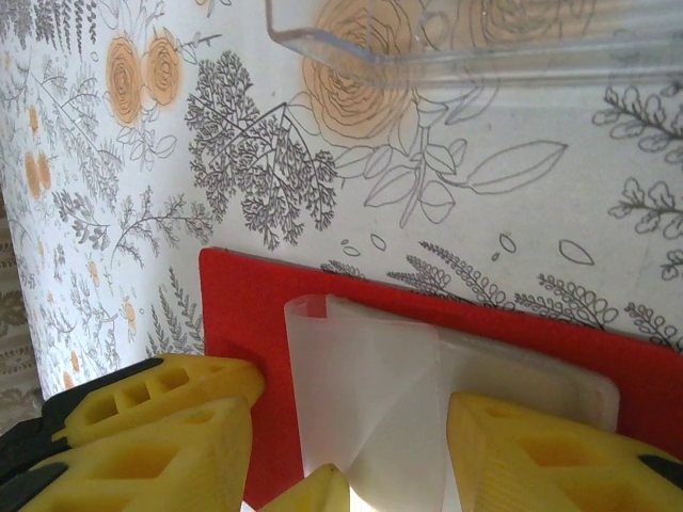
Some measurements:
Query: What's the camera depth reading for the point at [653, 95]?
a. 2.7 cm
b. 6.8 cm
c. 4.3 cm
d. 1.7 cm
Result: b
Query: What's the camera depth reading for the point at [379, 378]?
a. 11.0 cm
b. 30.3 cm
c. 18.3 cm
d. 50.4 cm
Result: a
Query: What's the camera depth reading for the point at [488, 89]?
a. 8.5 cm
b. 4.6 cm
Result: a
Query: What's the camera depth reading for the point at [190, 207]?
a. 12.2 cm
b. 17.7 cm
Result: b
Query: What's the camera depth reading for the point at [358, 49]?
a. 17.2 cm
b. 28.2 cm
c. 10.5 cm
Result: c
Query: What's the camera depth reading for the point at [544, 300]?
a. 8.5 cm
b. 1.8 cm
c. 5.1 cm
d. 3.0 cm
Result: a
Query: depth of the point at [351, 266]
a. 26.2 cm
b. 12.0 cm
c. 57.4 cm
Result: b
